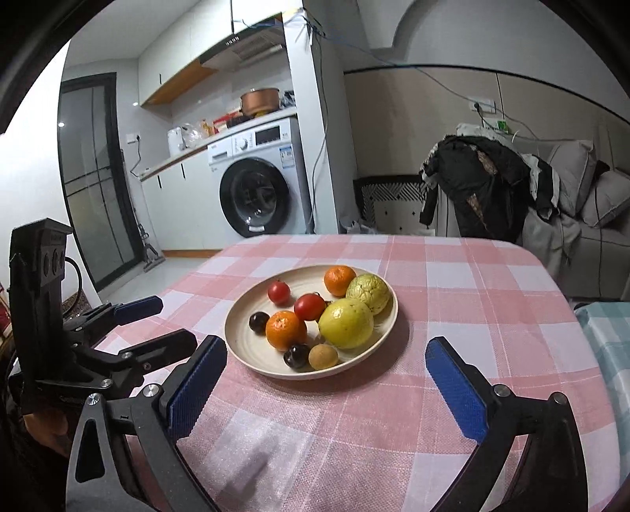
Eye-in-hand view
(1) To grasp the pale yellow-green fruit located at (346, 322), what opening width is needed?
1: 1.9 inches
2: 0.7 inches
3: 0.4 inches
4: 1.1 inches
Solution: 1
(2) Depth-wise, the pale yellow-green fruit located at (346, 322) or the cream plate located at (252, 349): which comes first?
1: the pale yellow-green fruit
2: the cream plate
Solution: 1
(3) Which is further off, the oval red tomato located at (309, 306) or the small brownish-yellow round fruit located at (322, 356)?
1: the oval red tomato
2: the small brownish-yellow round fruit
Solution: 1
